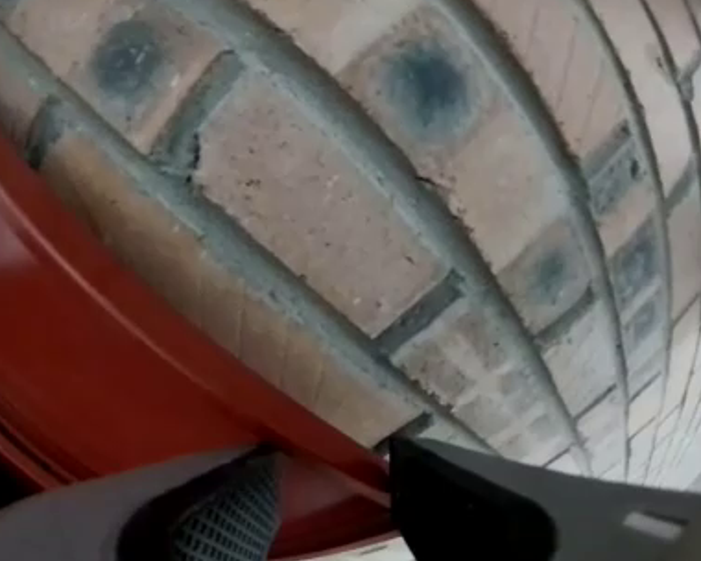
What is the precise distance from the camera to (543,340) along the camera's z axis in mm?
138

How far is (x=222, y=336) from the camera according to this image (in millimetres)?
119

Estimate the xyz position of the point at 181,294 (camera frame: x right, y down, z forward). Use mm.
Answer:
(-73, 5, 110)

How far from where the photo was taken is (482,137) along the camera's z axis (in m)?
0.096

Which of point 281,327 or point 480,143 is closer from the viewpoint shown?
point 480,143

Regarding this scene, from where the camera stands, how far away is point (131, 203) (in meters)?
0.093

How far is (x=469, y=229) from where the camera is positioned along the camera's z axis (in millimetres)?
110

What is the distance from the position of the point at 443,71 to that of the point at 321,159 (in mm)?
55

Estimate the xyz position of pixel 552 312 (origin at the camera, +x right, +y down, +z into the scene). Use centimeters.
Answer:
(10.9, 1.5, 13.1)

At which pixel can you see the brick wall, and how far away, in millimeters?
(360, 178), 99 millimeters

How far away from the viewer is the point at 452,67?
8.5 cm

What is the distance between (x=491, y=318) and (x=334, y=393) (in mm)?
89

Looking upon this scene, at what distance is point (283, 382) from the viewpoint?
0.133 metres

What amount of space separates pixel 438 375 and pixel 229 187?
13.2 centimetres

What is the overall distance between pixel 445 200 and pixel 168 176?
106 mm

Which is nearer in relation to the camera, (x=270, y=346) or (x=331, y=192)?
(x=331, y=192)

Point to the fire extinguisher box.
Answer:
(67, 344)

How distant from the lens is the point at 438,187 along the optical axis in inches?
4.02

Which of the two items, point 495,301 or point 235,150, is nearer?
point 235,150
